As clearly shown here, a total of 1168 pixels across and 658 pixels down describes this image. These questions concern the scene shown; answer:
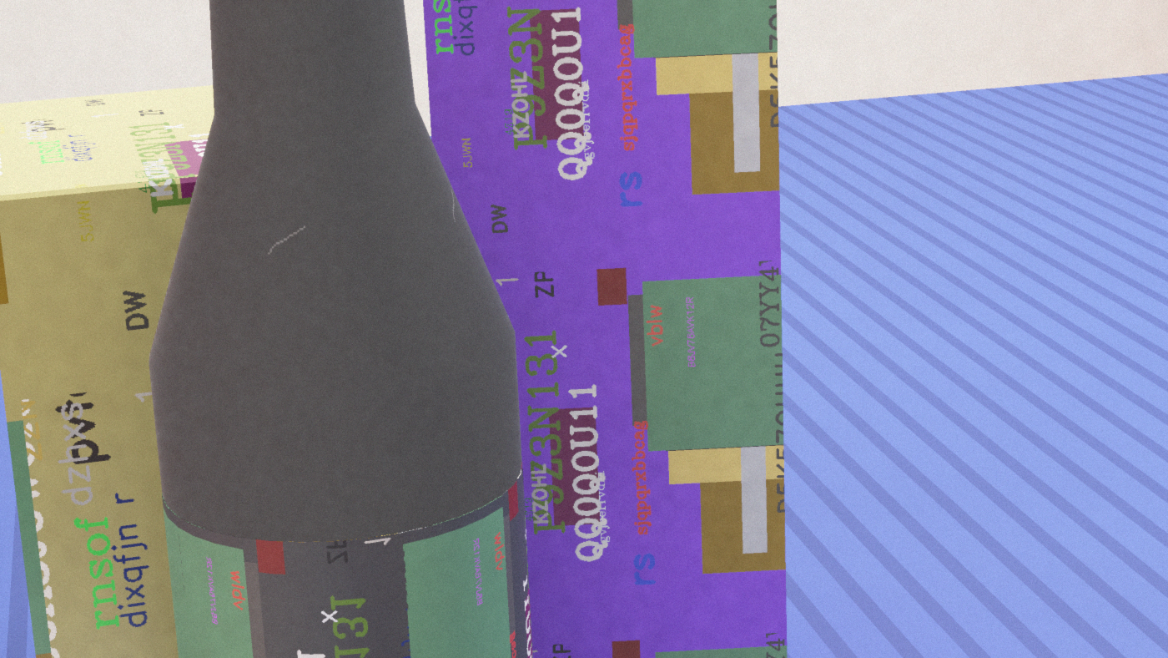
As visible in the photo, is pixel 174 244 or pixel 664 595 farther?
pixel 664 595

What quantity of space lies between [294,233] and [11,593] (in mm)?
320

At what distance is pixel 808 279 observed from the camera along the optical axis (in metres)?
0.897

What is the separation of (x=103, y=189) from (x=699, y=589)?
135 millimetres

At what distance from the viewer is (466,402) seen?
342 mm

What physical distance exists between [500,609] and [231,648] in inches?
1.72

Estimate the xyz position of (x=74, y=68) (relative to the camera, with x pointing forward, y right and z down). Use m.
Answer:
(2.782, -0.649, -0.332)

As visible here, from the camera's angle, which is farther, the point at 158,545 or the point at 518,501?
the point at 158,545

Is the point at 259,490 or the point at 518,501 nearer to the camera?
the point at 259,490

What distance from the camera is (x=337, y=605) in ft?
1.118

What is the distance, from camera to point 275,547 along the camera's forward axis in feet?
1.112

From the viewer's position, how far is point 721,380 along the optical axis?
408mm

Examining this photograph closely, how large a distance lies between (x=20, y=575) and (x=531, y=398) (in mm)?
275

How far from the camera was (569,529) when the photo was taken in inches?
16.34

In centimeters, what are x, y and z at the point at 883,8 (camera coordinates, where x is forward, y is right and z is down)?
(292.8, 40.2, -42.9)

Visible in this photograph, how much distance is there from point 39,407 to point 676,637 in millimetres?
128

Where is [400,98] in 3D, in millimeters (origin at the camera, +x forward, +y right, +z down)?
(341, -29, -36)

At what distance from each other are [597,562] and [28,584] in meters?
0.105

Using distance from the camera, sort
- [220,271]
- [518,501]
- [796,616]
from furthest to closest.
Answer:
[796,616], [518,501], [220,271]

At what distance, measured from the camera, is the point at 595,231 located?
39.9 centimetres

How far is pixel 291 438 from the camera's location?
33.3 cm

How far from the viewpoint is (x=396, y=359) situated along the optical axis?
1.096 ft

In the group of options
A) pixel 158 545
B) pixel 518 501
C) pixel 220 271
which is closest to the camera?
pixel 220 271
